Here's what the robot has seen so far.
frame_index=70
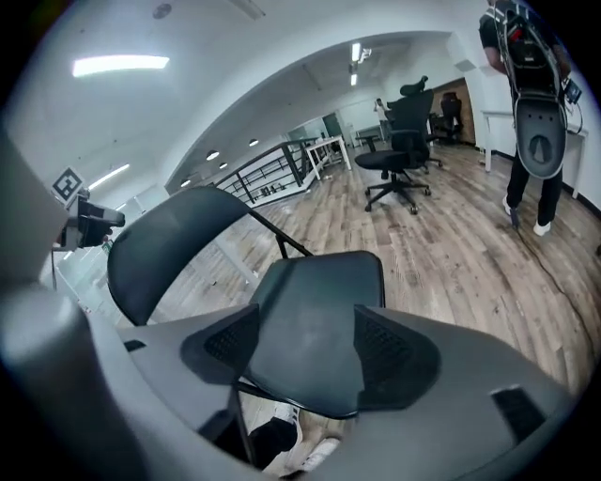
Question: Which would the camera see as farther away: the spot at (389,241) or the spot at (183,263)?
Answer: The spot at (389,241)

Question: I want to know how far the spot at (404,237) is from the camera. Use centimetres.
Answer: 84.0 cm

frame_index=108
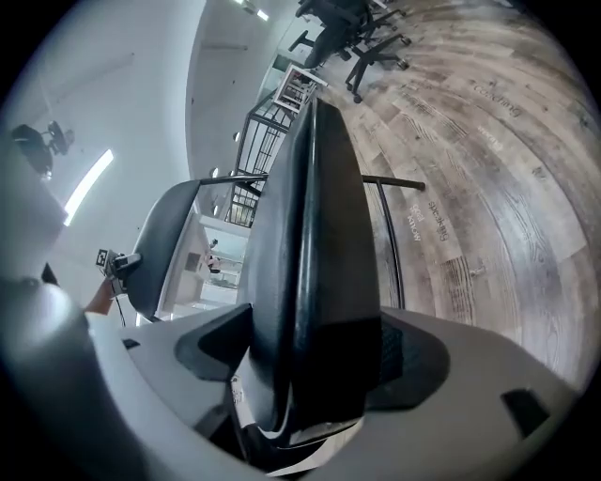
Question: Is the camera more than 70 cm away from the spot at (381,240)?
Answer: No

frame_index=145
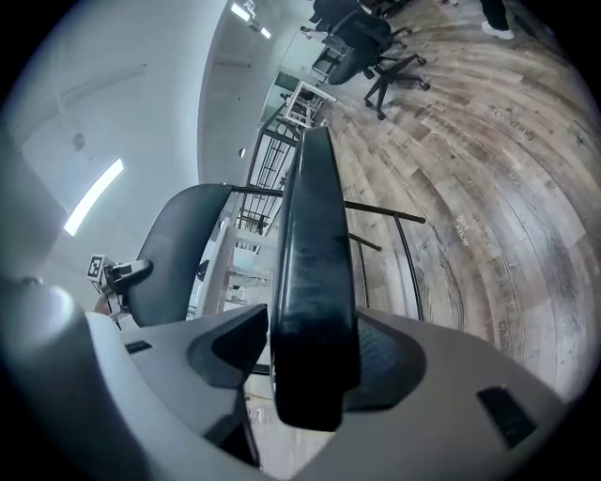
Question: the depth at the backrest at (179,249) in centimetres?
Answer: 26.2 cm

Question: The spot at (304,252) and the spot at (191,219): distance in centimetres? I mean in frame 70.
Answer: 37.0 cm

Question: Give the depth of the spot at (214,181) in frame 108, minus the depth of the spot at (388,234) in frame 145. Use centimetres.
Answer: -25.5 cm

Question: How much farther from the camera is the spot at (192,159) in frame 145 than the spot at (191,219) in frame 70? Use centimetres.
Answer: 203.6 cm

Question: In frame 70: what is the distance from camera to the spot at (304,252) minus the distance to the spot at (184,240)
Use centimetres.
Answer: 18.8 cm

